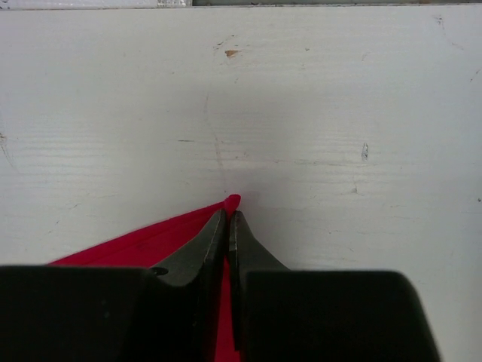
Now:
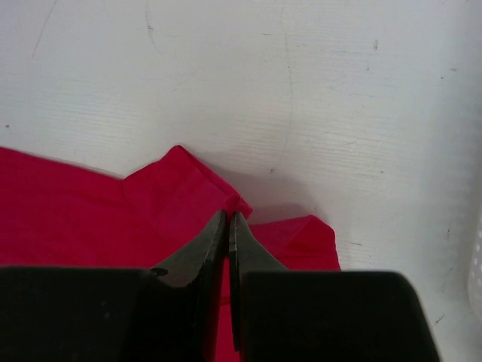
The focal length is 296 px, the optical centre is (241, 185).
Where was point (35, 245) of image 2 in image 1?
out of view
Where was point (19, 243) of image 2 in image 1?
out of view
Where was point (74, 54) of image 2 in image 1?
out of view
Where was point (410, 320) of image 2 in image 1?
on the gripper
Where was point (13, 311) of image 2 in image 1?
on the gripper
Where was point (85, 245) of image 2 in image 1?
out of view
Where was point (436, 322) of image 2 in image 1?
out of view
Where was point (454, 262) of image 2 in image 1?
out of view
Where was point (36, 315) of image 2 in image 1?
on the gripper
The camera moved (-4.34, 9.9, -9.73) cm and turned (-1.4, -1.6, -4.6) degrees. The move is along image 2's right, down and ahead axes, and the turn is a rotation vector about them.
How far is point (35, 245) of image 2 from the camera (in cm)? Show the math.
Match in image 1: out of view, so can't triangulate
Estimated depth ≈ 29.8 cm
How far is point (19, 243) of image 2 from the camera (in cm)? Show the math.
Match in image 1: out of view, so can't triangulate
Estimated depth ≈ 29.9 cm
